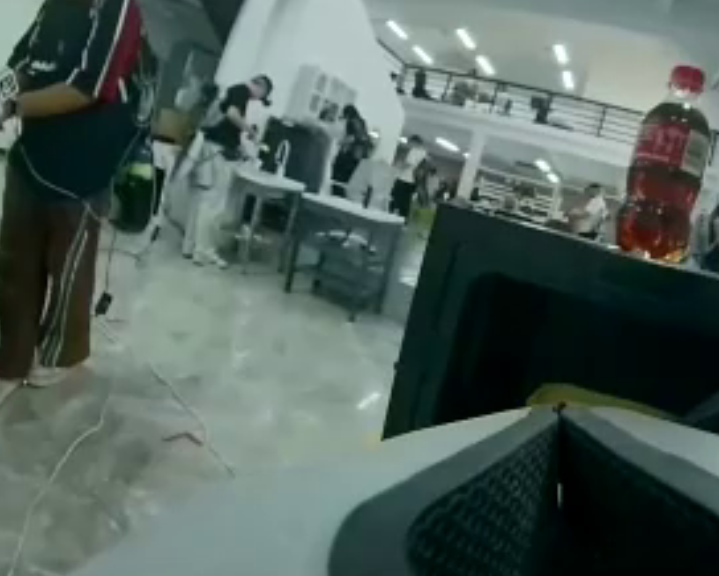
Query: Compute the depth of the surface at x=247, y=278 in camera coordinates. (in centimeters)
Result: About 340.3 centimeters.
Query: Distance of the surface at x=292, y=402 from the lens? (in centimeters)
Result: About 196.9 centimeters.
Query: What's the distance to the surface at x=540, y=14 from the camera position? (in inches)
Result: About 88.1 inches.
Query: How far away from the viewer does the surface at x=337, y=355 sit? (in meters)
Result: About 2.501 meters.
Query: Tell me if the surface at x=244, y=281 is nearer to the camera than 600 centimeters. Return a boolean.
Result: True
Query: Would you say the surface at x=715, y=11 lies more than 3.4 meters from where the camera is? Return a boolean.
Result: False
